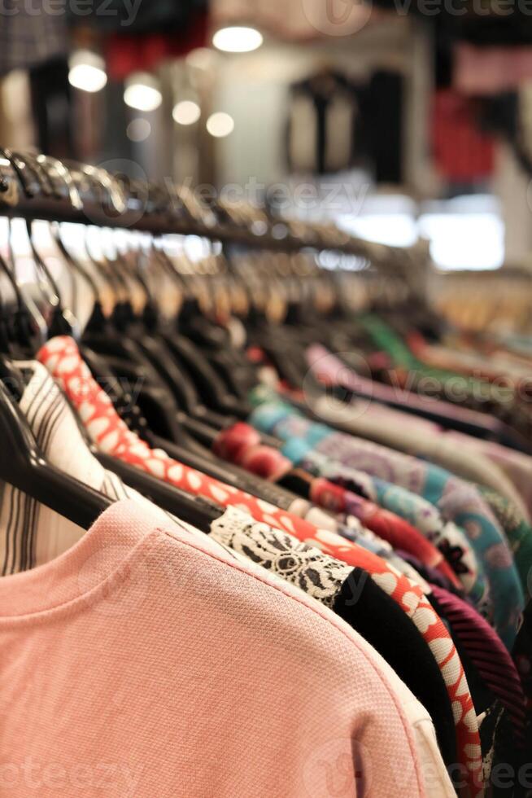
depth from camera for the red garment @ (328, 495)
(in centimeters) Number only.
94.5
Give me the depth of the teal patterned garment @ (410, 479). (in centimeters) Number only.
102.2
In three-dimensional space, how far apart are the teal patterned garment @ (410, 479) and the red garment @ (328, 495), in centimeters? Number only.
10.9
